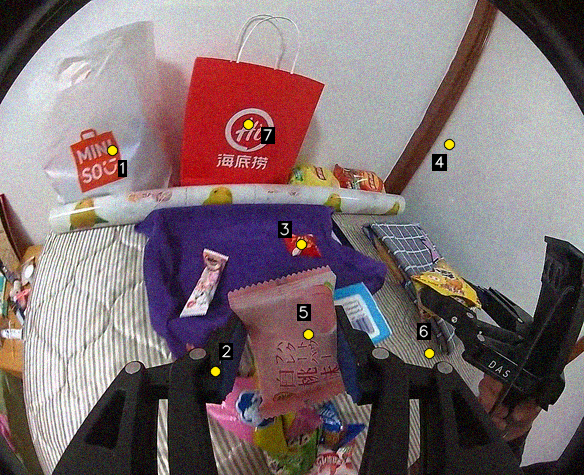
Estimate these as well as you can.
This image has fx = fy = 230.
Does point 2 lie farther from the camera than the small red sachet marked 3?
no
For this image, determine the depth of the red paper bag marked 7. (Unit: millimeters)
329 mm
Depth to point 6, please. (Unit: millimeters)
324 mm
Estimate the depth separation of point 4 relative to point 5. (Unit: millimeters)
405 mm
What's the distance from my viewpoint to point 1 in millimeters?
233 mm
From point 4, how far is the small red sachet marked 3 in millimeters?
618 mm
